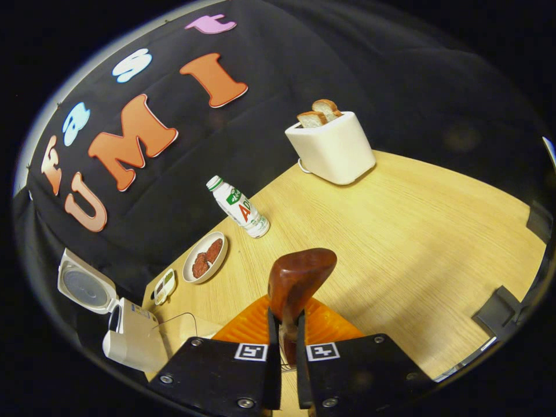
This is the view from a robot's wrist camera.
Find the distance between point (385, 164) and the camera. 38.4cm
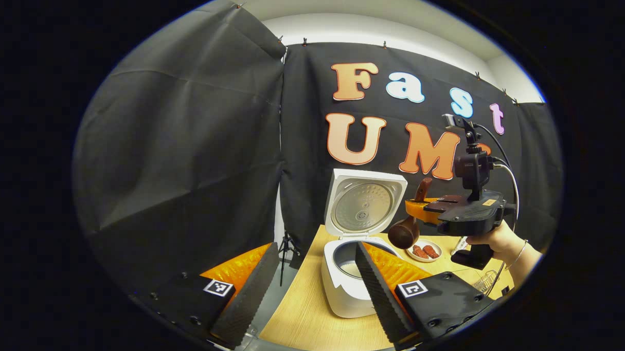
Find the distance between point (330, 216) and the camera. 46.8cm
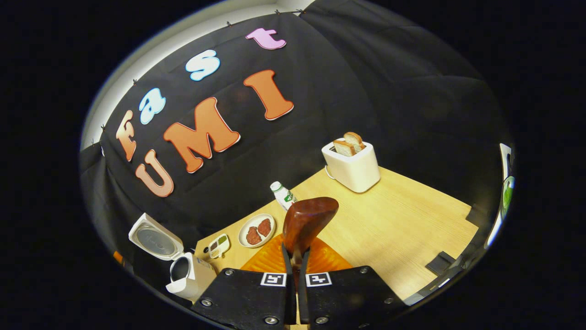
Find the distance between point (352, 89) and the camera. 71.1cm
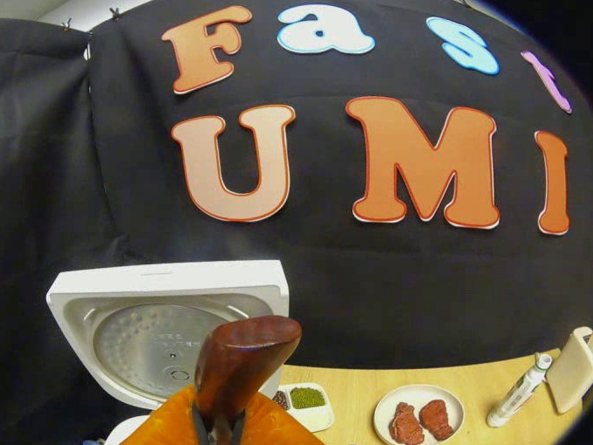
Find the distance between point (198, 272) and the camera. 21.1cm
